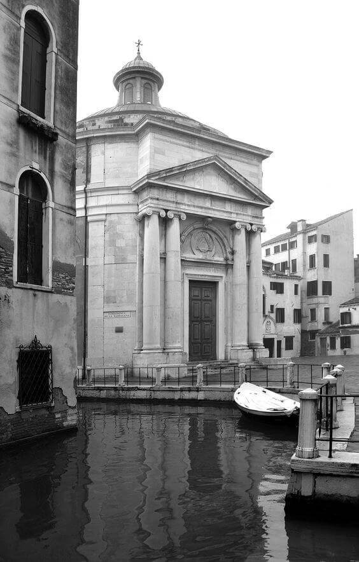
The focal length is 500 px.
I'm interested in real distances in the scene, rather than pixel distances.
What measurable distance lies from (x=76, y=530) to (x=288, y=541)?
2792mm

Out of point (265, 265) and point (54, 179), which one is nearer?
point (54, 179)

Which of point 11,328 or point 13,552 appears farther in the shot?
point 11,328

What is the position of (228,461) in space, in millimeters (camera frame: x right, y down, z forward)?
(1027, 3759, 10461)

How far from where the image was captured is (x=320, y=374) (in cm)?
2128

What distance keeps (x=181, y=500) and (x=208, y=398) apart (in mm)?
10020

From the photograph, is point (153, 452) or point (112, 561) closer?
point (112, 561)

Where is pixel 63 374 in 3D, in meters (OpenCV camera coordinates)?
(-2.86, 2.31, 12.44)

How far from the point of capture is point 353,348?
4056 centimetres

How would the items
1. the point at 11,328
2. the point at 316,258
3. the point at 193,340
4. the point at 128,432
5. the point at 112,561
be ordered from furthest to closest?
the point at 316,258 > the point at 193,340 > the point at 128,432 > the point at 11,328 > the point at 112,561

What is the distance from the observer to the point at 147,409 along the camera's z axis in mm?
17281

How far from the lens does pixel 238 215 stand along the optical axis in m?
24.7

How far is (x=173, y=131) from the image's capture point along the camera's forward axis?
23047mm

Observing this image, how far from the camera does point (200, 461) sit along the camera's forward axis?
34.3 ft

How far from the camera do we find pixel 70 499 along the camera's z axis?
8008mm

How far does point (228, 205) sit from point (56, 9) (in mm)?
13222

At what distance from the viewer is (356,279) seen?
159ft

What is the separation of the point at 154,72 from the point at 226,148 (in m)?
9.64

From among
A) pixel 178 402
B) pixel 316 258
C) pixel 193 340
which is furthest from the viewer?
pixel 316 258

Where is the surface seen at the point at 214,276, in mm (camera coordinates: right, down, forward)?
(1716, -201, 24391)

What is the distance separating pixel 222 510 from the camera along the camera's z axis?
7.55m

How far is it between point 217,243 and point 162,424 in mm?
12146

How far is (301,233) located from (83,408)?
3394 centimetres
